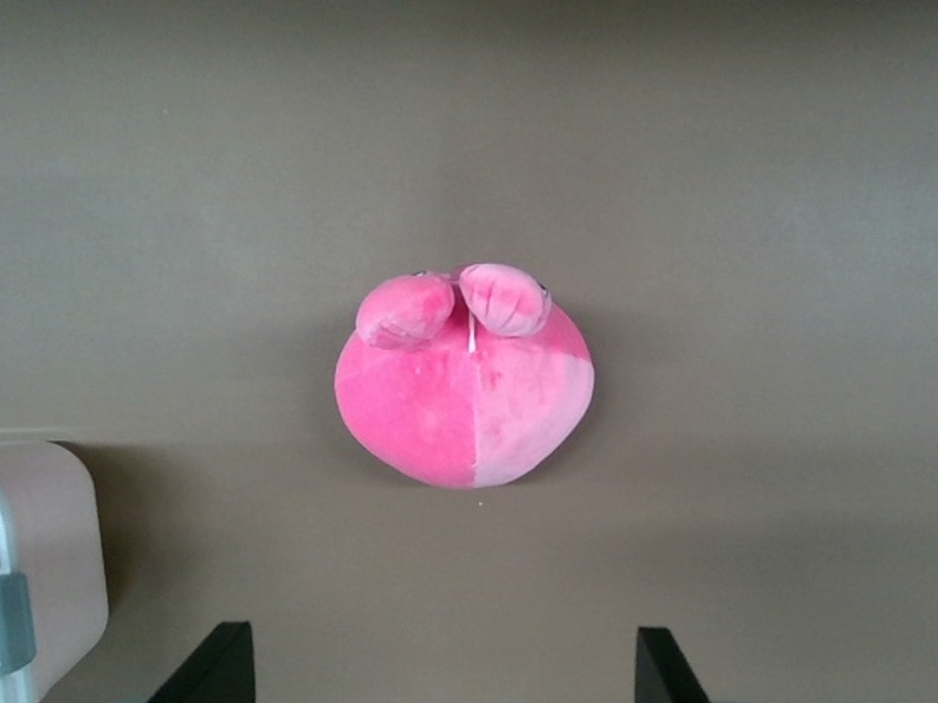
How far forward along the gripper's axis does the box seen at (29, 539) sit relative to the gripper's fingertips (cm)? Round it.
28
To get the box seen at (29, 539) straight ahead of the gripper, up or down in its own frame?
down
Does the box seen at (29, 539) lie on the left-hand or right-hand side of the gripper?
left
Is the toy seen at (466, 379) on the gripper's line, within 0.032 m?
No
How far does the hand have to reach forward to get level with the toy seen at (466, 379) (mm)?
251
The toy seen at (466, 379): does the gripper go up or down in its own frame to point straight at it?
up
